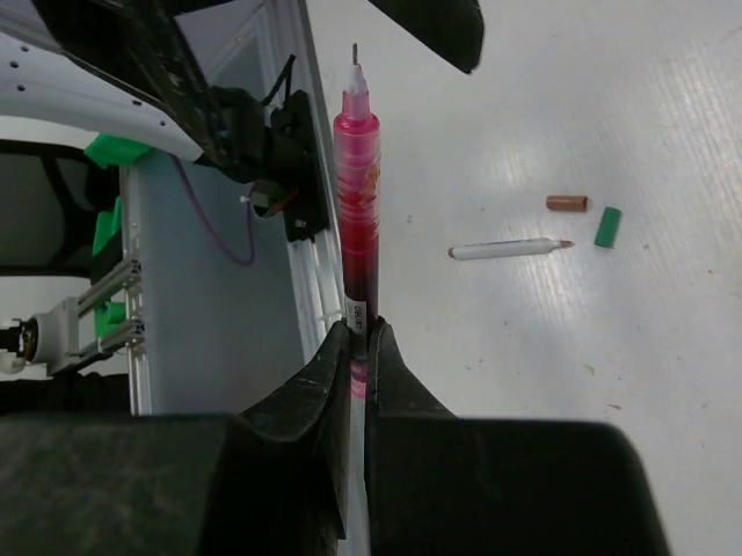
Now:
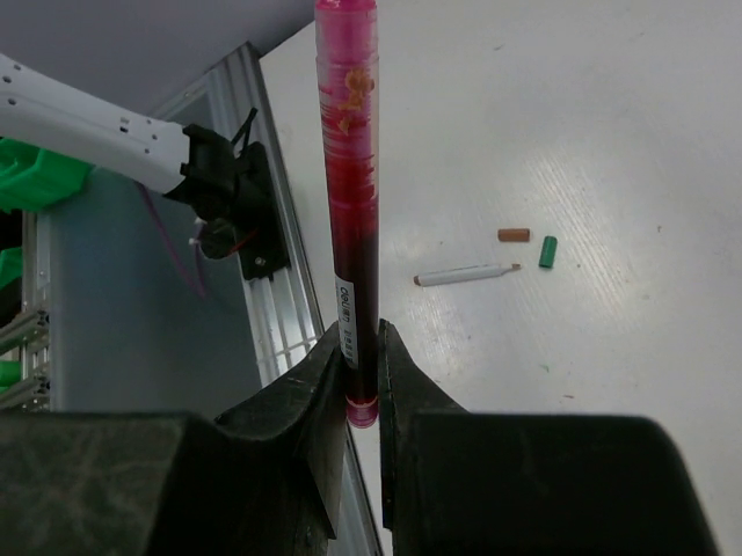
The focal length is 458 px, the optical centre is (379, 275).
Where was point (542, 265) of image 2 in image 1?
[598, 244]
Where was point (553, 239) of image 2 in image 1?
[616, 211]
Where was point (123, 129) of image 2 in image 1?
[136, 102]
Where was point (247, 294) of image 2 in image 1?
[291, 256]
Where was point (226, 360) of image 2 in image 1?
[274, 321]
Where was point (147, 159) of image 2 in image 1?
[165, 131]
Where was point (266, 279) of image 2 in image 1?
[307, 241]
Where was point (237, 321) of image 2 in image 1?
[283, 283]
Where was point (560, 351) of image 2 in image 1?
[610, 351]
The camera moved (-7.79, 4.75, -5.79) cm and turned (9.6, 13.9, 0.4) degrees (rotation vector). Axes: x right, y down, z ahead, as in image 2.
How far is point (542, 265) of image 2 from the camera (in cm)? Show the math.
In image 1: (598, 244)
Lens distortion: small
Corrected for the turn = (598, 244) rotated by (-9.6, -13.9, -0.4) degrees = (474, 320)
Shift in x = 474 − 542 = -68 px
Pixels from centre = 474 − 379 = 95 px
Depth = (focal length × move right − pixels from centre × move ahead) / shift = (458 × (-7.79) − 95 × (-5.79)) / (-68) = (-3567.82 − (-550.05)) / (-68) = -3017.77 / (-68) = 44.4 cm
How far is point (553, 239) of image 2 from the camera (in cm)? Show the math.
In image 1: (616, 211)
Lens distortion: small
Corrected for the turn = (616, 211) rotated by (-9.6, -13.9, -0.4) degrees = (487, 290)
Shift in x = 487 − 553 = -66 px
Pixels from centre = 487 − 379 = 108 px
Depth = (focal length × move right − pixels from centre × move ahead) / shift = (458 × (-7.79) − 108 × (-5.79)) / (-66) = (-3567.82 − (-625.32)) / (-66) = -2942.5 / (-66) = 44.6 cm
